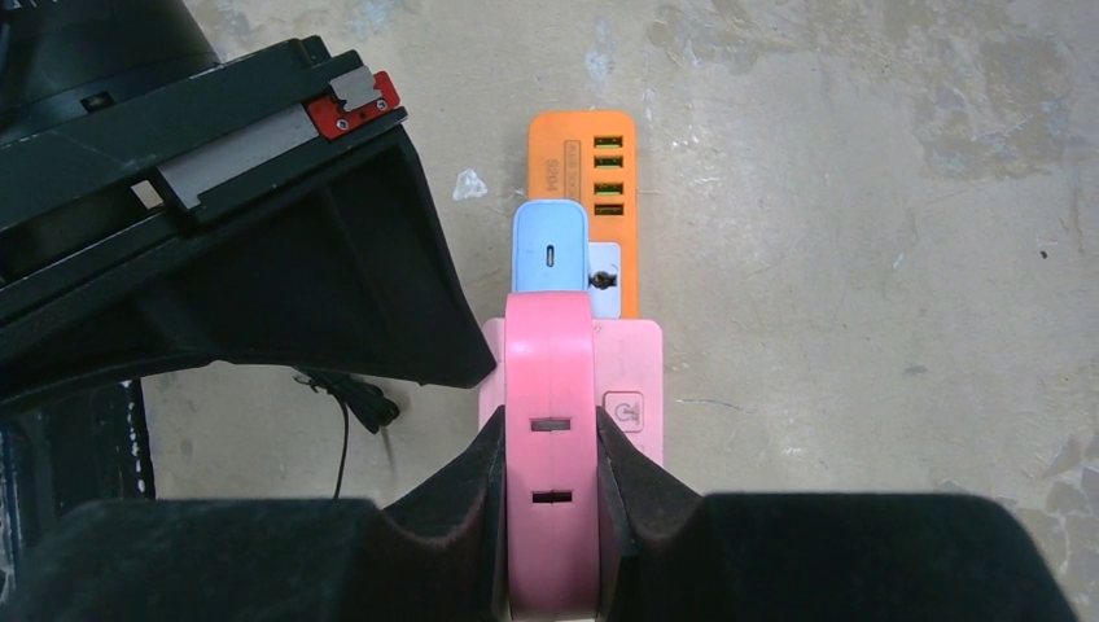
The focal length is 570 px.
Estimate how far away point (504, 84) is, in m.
0.289
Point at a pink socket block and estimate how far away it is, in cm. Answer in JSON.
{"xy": [551, 486], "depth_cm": 10.0}
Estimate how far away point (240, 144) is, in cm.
10.5
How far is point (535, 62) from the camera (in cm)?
29.0
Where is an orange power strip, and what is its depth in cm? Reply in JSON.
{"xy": [582, 143], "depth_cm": 25.1}
